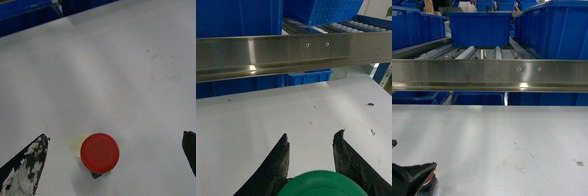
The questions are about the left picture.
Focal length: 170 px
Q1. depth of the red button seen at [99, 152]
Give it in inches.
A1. 6 in

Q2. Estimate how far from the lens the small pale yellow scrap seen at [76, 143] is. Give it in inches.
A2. 9 in

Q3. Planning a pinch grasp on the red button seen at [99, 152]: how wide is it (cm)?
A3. 4 cm

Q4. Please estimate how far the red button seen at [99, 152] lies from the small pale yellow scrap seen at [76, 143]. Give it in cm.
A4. 8 cm

